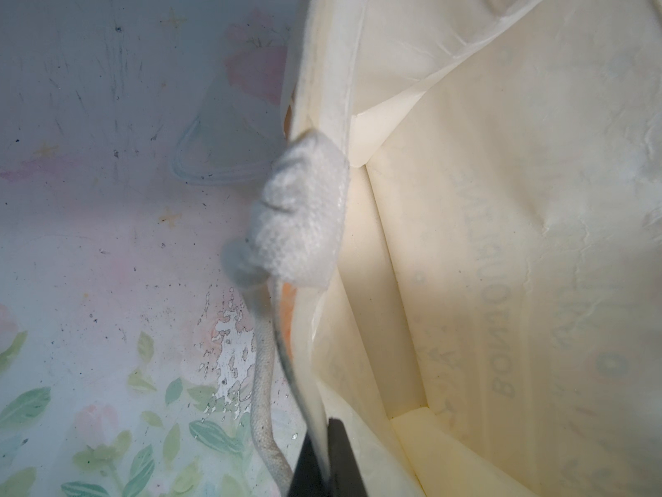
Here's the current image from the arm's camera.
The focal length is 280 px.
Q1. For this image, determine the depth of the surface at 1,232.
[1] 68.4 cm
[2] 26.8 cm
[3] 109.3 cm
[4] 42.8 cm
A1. [2] 26.8 cm

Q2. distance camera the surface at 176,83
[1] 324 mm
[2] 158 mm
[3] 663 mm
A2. [1] 324 mm

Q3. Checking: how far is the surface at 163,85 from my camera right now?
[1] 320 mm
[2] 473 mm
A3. [1] 320 mm

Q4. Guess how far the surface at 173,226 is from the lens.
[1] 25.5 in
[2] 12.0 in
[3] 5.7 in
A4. [2] 12.0 in

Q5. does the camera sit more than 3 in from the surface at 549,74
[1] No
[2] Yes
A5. [2] Yes

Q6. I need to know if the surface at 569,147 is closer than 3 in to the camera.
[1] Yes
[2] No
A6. [2] No

